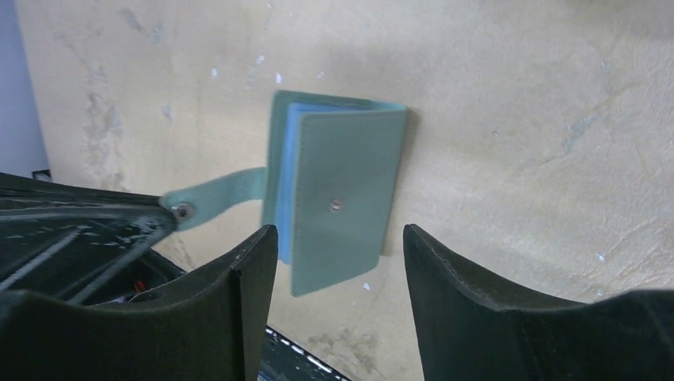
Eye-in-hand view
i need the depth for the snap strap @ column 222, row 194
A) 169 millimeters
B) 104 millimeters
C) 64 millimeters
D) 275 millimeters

A) 169 millimeters

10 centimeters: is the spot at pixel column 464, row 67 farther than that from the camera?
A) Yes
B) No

A) Yes

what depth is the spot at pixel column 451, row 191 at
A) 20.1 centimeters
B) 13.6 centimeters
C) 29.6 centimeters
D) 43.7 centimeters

A) 20.1 centimeters

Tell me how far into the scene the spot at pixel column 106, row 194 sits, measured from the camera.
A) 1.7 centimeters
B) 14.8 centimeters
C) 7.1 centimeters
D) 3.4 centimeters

B) 14.8 centimeters

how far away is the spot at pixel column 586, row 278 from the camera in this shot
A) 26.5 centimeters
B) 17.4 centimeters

B) 17.4 centimeters

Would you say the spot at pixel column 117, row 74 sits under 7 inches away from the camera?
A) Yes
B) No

B) No

